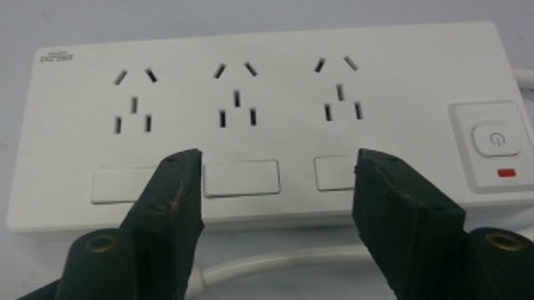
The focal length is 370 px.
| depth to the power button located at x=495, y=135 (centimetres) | 15 |
